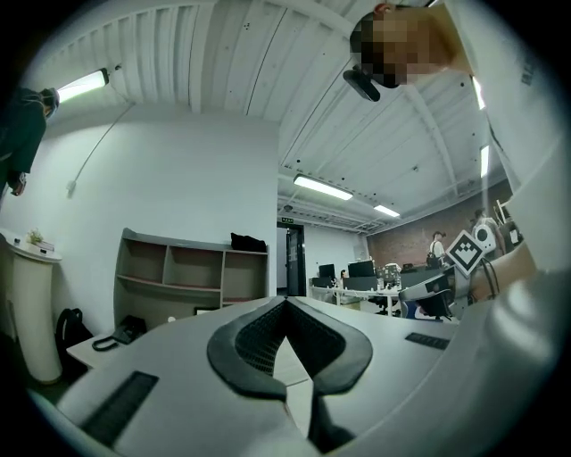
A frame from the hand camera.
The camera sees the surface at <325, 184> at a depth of 1.99 m.
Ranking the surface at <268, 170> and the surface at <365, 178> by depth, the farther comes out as the surface at <365, 178>.
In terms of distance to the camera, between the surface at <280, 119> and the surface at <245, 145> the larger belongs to the surface at <280, 119>.
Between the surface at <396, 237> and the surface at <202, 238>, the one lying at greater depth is the surface at <396, 237>.
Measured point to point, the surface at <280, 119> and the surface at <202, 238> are 1.62 m apart.
